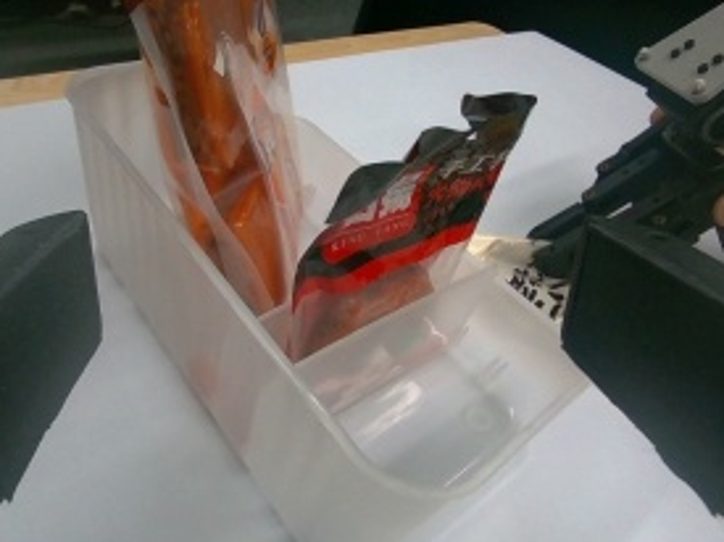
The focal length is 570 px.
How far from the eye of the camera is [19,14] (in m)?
1.776

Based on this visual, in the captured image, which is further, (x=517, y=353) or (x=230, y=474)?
(x=517, y=353)

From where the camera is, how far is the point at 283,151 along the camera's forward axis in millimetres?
281

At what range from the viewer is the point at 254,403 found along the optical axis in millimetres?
188

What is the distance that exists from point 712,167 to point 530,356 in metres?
0.151

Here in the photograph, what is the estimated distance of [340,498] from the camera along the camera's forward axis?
163 mm

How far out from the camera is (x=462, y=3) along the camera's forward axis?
141.2 cm

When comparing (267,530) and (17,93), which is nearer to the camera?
(267,530)

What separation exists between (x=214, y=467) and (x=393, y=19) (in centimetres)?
157.5

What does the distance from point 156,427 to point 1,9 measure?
2.070m

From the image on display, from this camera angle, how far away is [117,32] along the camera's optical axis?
194.4cm

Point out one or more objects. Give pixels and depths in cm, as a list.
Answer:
- small red-and-black packet (409, 222): 20.3 cm
- tall orange snack bag (217, 117): 18.4 cm

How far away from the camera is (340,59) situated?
541mm

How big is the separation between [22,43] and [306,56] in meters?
1.665

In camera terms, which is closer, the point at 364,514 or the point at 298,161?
the point at 364,514

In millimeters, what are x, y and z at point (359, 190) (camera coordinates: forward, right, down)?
(163, -1, -23)

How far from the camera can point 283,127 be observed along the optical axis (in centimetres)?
28.1

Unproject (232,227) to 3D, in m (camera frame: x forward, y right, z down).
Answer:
(0.204, -0.047, -0.016)
